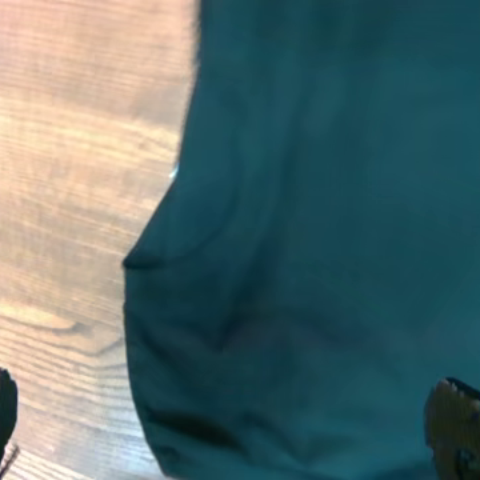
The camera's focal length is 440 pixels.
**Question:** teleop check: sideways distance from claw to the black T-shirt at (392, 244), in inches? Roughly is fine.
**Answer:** It comes to 4in to the right.

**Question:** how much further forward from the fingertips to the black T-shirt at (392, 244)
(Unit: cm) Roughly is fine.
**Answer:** Roughly 19cm ahead of the tips.

